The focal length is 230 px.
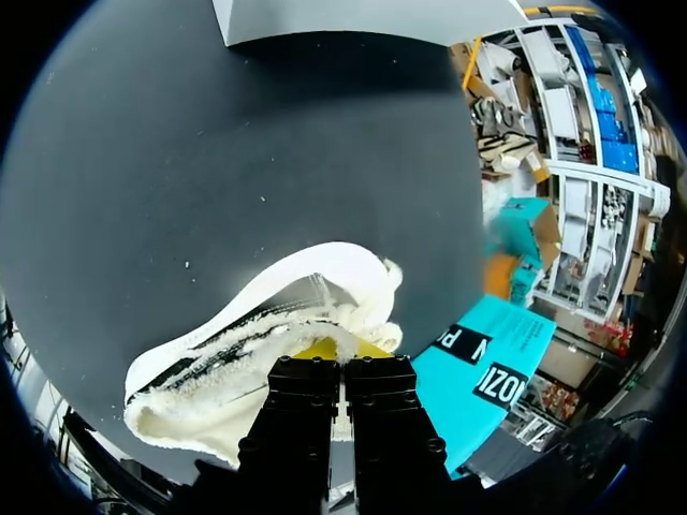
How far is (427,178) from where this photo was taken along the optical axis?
0.224m

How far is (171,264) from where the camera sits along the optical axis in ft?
0.423

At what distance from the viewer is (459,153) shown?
0.242m

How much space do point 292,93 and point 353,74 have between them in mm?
64

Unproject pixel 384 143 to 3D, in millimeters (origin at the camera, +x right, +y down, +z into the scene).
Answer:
(37, -103, 189)

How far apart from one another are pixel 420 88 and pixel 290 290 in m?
0.245

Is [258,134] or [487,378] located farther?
[487,378]

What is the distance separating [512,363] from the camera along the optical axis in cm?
21.7

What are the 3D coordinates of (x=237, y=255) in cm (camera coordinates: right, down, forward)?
(-7.8, 0.1, 15.3)

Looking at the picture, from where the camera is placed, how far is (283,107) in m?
0.141

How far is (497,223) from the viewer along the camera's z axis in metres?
1.283

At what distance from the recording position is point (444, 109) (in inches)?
8.50

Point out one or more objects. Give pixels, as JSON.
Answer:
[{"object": "shoe", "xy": [258, 321]}]

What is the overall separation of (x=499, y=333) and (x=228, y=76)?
437 millimetres

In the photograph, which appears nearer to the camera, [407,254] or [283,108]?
[283,108]

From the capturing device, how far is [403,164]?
0.204 meters

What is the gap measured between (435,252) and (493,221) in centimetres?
140.4

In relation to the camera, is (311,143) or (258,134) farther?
(311,143)
